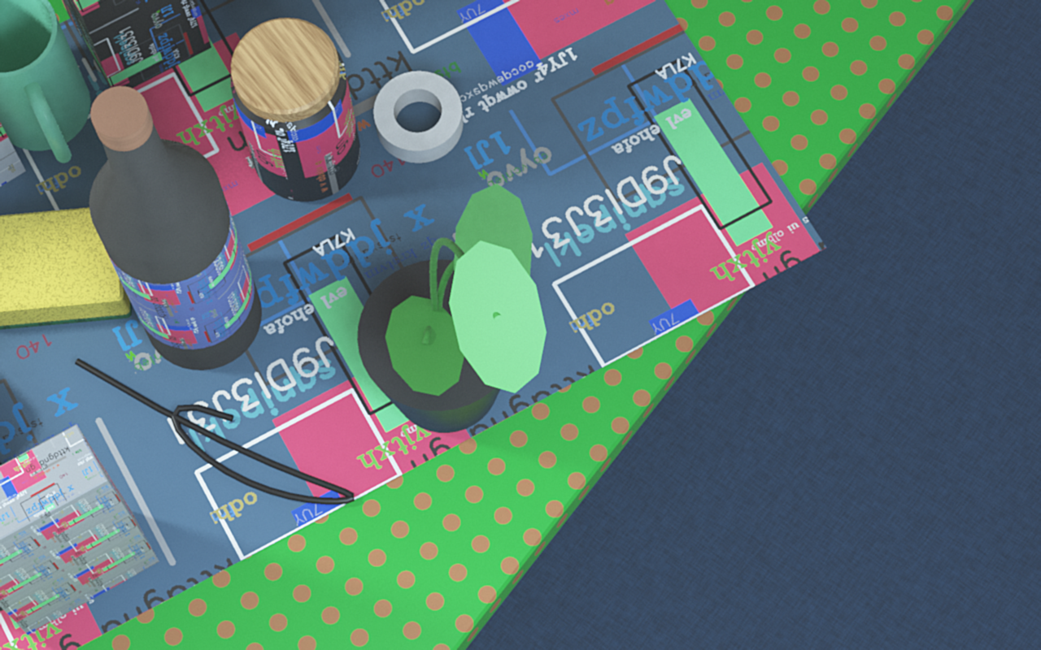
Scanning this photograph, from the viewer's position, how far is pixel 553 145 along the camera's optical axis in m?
1.56

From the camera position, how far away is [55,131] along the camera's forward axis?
1480mm

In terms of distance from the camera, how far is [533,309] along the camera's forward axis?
112.3cm

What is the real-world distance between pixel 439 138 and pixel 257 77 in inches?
6.14

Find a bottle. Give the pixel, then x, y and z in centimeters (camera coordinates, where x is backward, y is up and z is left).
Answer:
(171, 238), at (-132.3, 4.9, 19.6)

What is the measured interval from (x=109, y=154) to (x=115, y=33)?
10.41 inches

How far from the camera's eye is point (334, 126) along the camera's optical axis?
1.46m

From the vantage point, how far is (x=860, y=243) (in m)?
2.44

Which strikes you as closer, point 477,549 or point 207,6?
point 477,549

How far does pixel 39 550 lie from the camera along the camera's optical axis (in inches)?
52.54

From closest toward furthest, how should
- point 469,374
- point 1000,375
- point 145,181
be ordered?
1. point 145,181
2. point 469,374
3. point 1000,375

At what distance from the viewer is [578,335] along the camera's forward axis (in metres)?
1.51

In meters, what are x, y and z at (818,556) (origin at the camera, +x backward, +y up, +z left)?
(-2.323, -0.229, -0.294)

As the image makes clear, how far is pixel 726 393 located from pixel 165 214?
3.796 feet

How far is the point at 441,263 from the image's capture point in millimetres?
1434

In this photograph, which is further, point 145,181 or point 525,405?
point 525,405

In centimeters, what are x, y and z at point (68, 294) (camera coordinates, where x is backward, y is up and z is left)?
(-149.0, 1.9, 28.6)

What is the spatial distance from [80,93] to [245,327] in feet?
0.66
